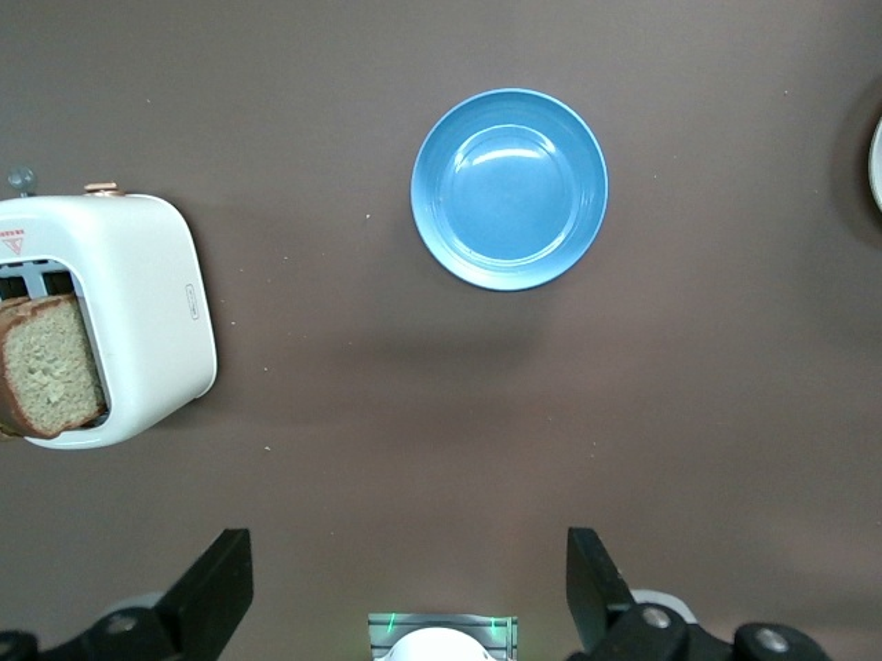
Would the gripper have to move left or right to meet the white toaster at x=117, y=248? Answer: Left
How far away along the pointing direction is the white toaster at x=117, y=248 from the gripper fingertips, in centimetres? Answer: 30.9 centimetres
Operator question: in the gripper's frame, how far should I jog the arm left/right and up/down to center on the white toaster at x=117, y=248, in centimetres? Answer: Left 27.7 centimetres, then up 11.2 centimetres
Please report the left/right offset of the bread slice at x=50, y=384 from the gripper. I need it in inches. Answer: Left 12.2 inches
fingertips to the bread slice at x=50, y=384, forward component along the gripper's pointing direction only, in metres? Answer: 0.265 metres
